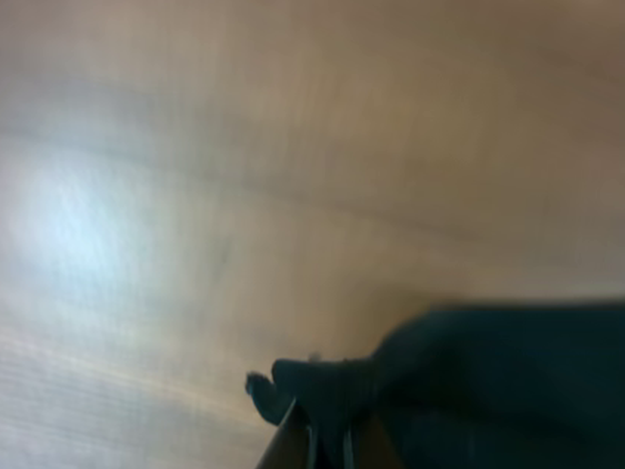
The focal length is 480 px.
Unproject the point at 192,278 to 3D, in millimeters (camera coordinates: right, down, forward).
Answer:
(-74, 28, 301)

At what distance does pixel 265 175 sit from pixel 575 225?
22.0 cm

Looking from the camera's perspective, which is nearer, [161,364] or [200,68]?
[161,364]

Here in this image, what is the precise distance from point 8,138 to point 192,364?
0.603ft

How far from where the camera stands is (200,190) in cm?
31.3

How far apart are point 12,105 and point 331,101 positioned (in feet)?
0.675

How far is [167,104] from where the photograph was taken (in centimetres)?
32.4

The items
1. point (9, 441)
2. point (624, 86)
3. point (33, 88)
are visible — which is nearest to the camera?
point (9, 441)

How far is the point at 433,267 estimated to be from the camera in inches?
12.43

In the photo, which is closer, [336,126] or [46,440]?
[46,440]

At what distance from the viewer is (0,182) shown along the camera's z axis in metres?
0.304

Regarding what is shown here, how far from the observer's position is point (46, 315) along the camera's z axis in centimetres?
29.0

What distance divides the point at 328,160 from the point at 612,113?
22.1 cm

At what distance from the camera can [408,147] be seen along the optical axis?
332 millimetres

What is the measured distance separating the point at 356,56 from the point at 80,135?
192 millimetres

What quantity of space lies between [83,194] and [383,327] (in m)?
0.207

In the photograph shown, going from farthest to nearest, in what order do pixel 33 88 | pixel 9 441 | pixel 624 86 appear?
pixel 624 86 > pixel 33 88 > pixel 9 441

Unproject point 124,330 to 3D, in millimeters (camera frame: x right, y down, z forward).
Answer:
(-112, 58, 292)

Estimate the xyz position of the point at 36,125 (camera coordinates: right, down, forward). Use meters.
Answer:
(-0.175, -0.069, 0.314)

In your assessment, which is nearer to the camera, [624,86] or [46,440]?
[46,440]

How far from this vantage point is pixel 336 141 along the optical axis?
0.328 meters

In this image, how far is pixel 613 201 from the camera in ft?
1.106

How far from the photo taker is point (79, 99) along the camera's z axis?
12.58 inches
